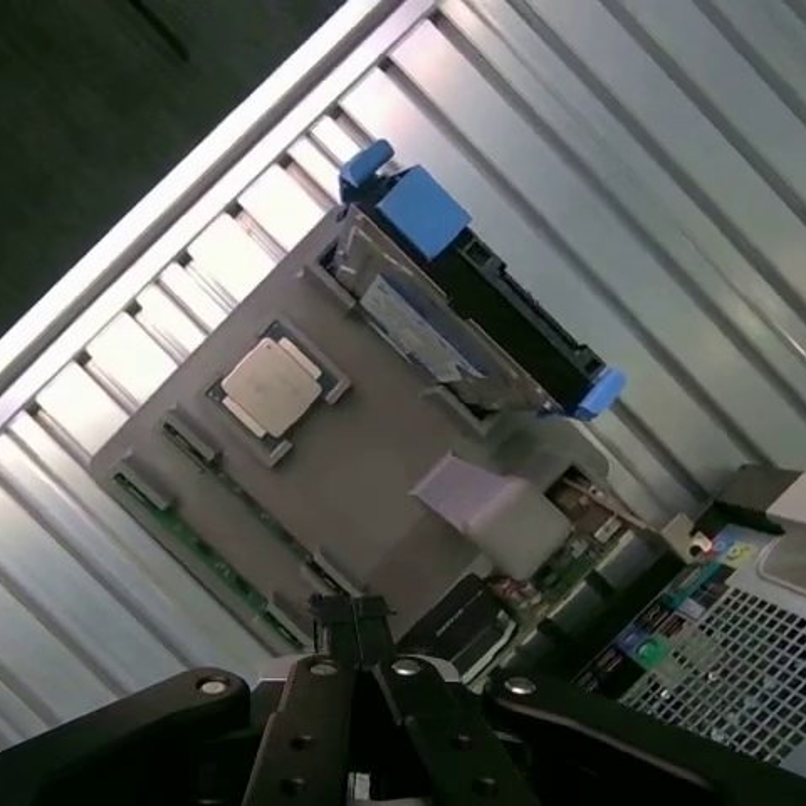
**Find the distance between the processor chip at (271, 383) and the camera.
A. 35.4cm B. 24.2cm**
A

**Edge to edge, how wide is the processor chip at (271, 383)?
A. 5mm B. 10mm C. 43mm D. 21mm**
C

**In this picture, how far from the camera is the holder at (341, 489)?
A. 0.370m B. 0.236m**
A

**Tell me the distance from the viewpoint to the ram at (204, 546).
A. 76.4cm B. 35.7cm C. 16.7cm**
B

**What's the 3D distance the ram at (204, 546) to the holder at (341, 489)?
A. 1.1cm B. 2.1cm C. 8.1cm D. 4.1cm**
C

